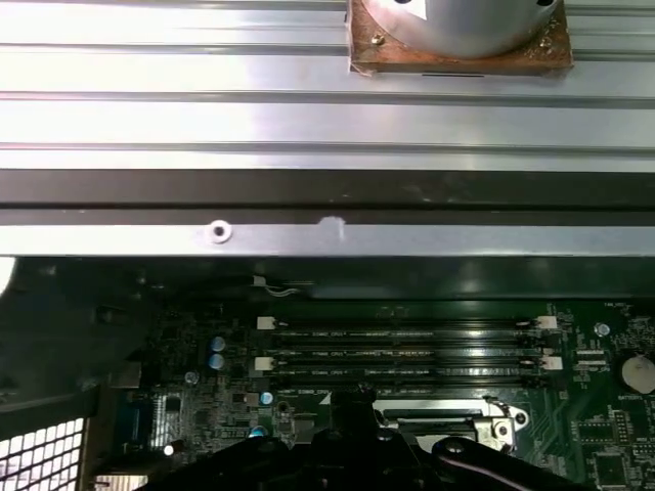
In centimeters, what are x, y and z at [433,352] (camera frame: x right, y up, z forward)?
(5.9, -5.6, 22.3)

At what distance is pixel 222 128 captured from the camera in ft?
0.900

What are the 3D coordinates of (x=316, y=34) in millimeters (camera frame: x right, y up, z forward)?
(-7, 159, 295)

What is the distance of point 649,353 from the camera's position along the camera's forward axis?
226mm

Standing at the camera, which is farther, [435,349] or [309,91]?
[309,91]

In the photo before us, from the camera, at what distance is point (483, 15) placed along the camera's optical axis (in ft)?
0.831

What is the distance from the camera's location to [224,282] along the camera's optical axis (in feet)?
0.578

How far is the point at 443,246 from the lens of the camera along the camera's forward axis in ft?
0.274

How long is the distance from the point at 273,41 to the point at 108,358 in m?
0.240

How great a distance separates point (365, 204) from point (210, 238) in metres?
0.033

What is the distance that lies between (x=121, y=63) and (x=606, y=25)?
1.173ft

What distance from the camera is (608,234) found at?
0.084m

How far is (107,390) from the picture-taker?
0.642ft

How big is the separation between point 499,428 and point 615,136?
8.60 inches

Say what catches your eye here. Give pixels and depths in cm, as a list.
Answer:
- silver cooler (462, 31): 26.4 cm

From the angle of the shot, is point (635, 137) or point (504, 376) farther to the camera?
point (635, 137)

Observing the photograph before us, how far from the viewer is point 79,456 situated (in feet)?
0.576
